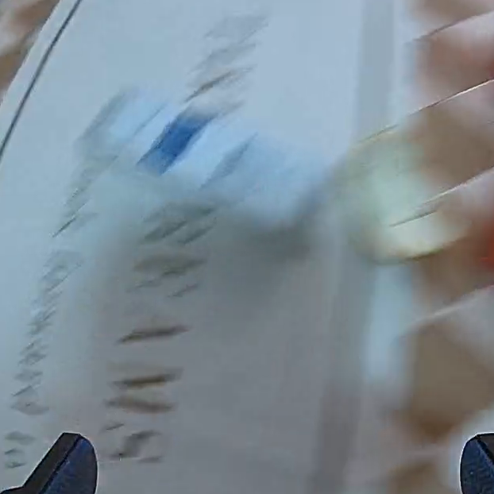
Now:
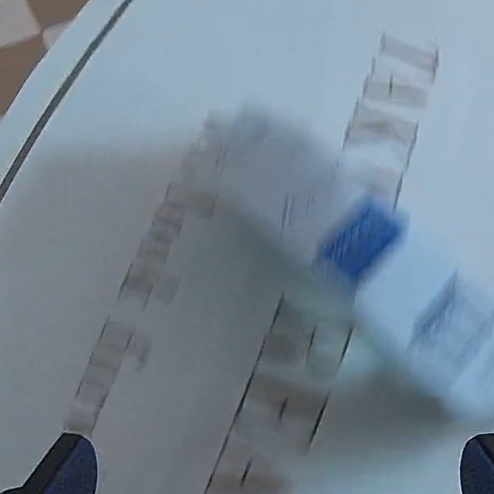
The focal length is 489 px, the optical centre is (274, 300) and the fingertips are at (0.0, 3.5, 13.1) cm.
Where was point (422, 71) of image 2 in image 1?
[255, 32]
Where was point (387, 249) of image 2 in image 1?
[198, 132]
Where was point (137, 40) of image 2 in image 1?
[51, 81]
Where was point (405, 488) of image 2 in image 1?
[263, 333]
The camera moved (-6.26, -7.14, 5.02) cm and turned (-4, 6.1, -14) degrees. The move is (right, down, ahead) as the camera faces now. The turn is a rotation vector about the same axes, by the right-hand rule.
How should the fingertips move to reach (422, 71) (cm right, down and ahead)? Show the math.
In image 1: (255, 32)
Lens distortion: too large to triangulate
Depth: about 17.9 cm
Right of the camera: about 6.1 cm
Down from the camera: about -9.4 cm
Offset = (right, down, depth) - fingertips = (6.1, -9.4, 17.9) - (0.0, 3.5, 13.1) = (6.1, -12.9, 4.8) cm
Is that point where the fingertips would close? no
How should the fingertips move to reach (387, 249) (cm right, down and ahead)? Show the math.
In image 1: (198, 132)
Lens distortion: small
With the camera's turn undone = (198, 132) rotated by (4, -6.1, 14) degrees = (191, 69)
Disparity in x = 191 - 387 = -196 px
Pixels from centre = 191 - 274 = -83 px
Depth = (focal length * move right - pixels from centre * move ahead) / disparity = (489 * (-6.26) - (-83) * 5.02) / (-196) = (-3061.14 - (-416.66)) / (-196) = -2644.48 / (-196) = 13.5 cm
Right of the camera = (x - centre x) * depth / focal length = (387 - 274) * 13.5 / 489 = 3.1 cm
Down from the camera = (y - centre y) * depth / focal length = (249 - 300) * 13.5 / 489 = -1.4 cm
Offset = (right, down, depth) - fingertips = (3.1, -1.4, 13.5) - (0.0, 3.5, 13.1) = (3.1, -4.9, 0.4) cm
Is that point where the fingertips would close? no
